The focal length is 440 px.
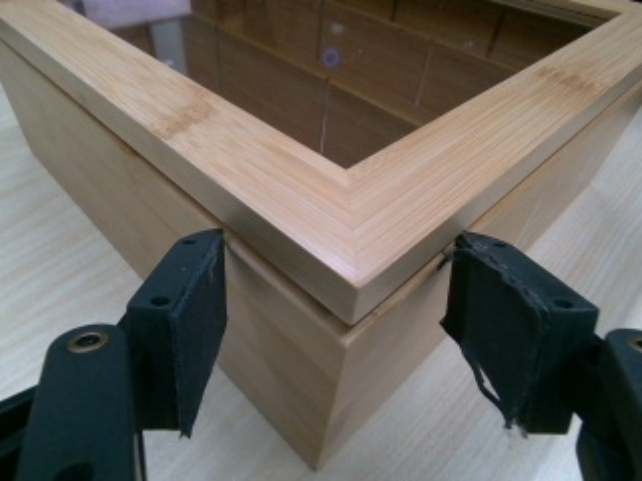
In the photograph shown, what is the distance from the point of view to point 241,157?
0.090 meters

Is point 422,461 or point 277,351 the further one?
point 422,461

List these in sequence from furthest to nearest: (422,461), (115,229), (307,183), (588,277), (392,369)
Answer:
(588,277), (115,229), (422,461), (392,369), (307,183)

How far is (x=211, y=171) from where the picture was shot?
8.6cm

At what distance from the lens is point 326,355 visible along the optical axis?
83 mm

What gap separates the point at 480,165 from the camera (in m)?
0.094

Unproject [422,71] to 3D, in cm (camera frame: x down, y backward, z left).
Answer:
(-8.4, -21.8, -5.0)

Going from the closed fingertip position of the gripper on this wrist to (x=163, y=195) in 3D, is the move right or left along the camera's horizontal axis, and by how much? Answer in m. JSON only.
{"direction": "left", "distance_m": 0.044}

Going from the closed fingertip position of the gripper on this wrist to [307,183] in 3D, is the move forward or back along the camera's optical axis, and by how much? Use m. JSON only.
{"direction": "back", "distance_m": 0.029}

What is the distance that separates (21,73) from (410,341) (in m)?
0.185

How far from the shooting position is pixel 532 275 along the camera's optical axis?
76mm

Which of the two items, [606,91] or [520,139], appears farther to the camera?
[606,91]

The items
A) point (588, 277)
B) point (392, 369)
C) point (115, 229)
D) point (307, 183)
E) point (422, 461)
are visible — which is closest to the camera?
point (307, 183)

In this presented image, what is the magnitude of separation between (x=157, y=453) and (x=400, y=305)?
0.323 ft

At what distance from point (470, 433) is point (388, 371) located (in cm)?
5.4

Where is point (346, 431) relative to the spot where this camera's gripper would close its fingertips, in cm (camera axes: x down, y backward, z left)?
(4.5, -0.6, -0.2)

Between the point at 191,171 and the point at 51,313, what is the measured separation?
119 mm

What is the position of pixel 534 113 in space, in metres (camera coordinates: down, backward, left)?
(-0.032, -0.113, -0.054)

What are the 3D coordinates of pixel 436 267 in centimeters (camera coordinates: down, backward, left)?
(0.6, -9.1, -2.4)

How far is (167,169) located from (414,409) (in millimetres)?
114

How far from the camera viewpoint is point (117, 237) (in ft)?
0.591

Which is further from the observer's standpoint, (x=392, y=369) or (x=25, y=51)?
(x=25, y=51)

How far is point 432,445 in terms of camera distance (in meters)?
0.143

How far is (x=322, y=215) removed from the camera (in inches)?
3.12

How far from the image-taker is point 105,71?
11.6 centimetres

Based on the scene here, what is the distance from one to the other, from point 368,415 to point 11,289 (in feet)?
0.494

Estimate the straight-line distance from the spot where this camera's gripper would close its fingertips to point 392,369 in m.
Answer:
0.031
